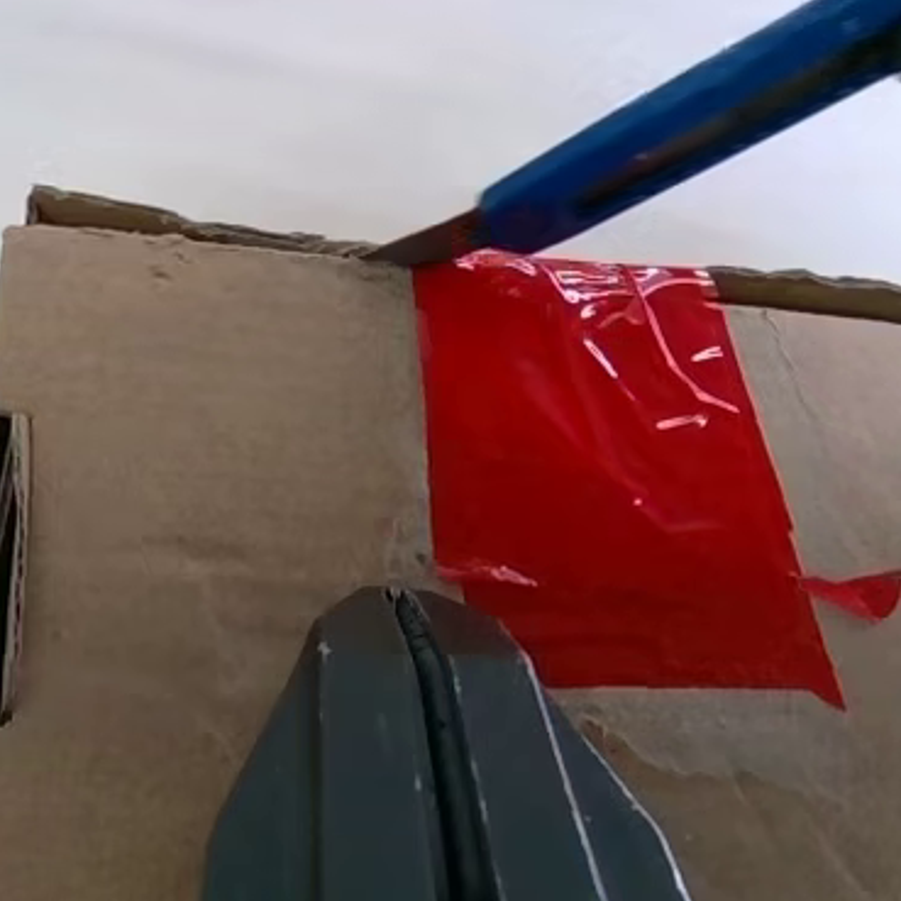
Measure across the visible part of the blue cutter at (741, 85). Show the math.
Physical span ≈ 1.2 cm
Endpoints: (723, 49), (768, 138)
Span in the image = √((768 - 723)² + (138 - 49)²) = 100 px
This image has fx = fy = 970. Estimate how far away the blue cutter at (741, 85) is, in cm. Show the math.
Depth = focal length · physical span / span in the image = 970 · 1.2 / 100 = 11.6 cm
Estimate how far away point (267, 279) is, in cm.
11.8
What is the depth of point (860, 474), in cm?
12.5
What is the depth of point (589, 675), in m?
0.10
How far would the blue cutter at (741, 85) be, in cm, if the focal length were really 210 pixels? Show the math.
Depth = focal length · physical span / span in the image = 210 · 1.2 / 100 = 2.5 cm
